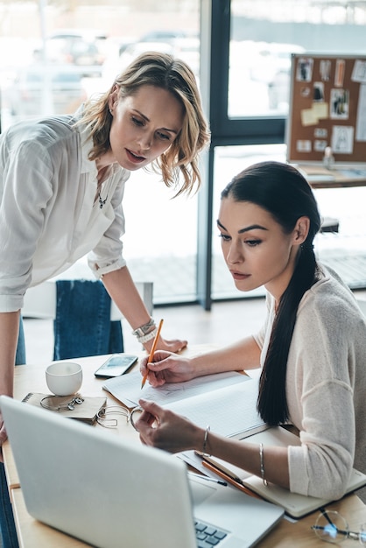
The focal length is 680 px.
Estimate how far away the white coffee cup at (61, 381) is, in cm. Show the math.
Endpoints: (45, 378), (82, 378)
Actual size ~ 8.1 cm
Size in pixels = 82 - 45 = 37 px
Depth = focal length * actual size / size in pixels = 680 * 8.1 / 37 = 148.9 cm
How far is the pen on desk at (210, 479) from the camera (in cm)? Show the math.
Endpoints: (187, 474), (227, 484)
Actual size ~ 7.2 cm
Size in pixels = sqrt((227 - 187)**2 + (484 - 474)**2) = 41 px
Depth = focal length * actual size / size in pixels = 680 * 7.2 / 41 = 119.4 cm
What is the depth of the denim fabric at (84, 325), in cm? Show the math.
Endpoints: (86, 280), (86, 357)
Actual size ~ 23.0 cm
Size in pixels = 357 - 280 = 77 px
Depth = focal length * actual size / size in pixels = 680 * 23.0 / 77 = 203.1 cm
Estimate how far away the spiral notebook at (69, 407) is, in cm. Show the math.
Endpoints: (22, 401), (105, 411)
Actual size ~ 17.8 cm
Size in pixels = sqrt((105 - 22)**2 + (411 - 401)**2) = 84 px
Depth = focal length * actual size / size in pixels = 680 * 17.8 / 84 = 144.1 cm
